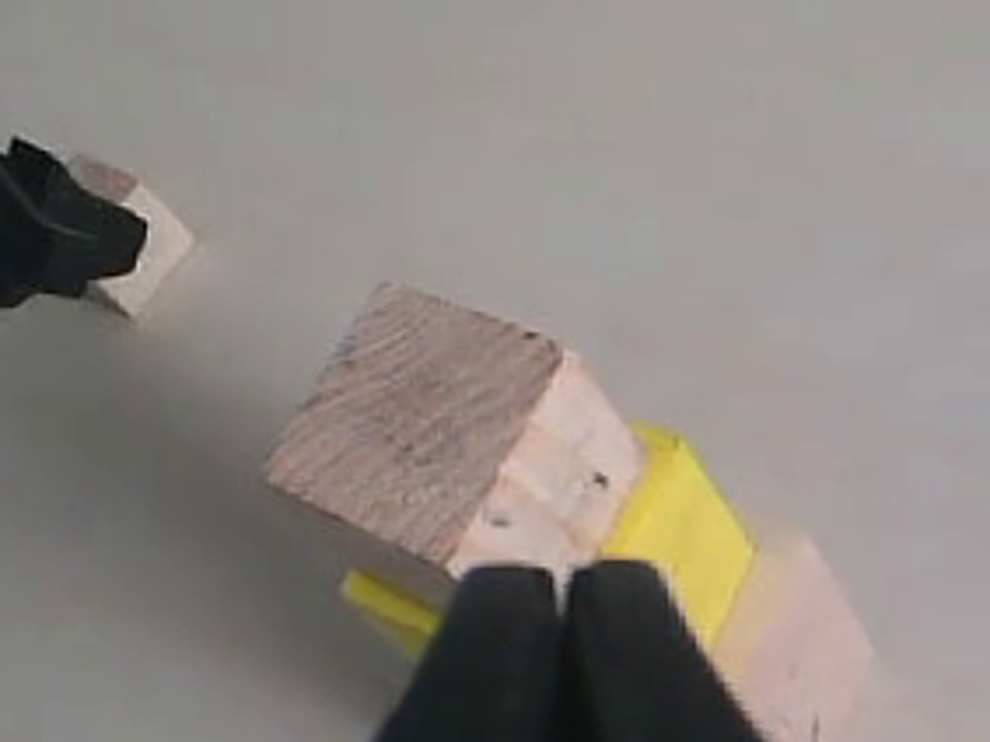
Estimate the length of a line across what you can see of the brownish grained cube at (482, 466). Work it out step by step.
True size ~ 6.7 cm
Opposite edges: (327, 370), (600, 540)
Apparent size = sqrt((600 - 327)**2 + (540 - 370)**2) = 322 px
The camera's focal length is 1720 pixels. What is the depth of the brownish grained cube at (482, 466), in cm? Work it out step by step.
Depth = focal length * true size / apparent size = 1720 * 6.7 / 322 = 35.8 cm
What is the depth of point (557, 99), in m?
0.640
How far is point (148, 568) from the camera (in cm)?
58.5
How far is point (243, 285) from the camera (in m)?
0.645
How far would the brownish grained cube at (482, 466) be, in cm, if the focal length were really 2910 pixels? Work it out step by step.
Depth = focal length * true size / apparent size = 2910 * 6.7 / 322 = 60.5 cm
